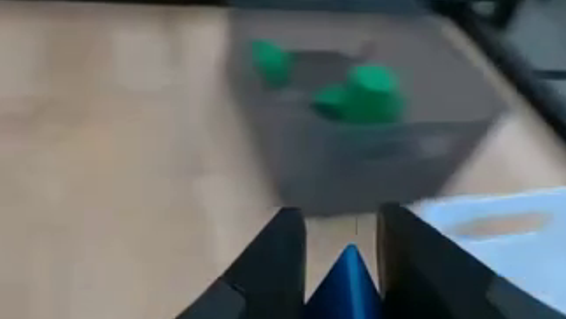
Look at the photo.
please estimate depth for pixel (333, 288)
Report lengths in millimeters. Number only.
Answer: 88
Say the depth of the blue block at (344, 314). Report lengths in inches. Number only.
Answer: 3.2
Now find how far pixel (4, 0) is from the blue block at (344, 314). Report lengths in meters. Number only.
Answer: 0.445
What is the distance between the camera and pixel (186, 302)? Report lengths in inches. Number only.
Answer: 11.2
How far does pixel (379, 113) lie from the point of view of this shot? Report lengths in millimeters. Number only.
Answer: 351
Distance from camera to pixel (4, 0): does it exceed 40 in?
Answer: no
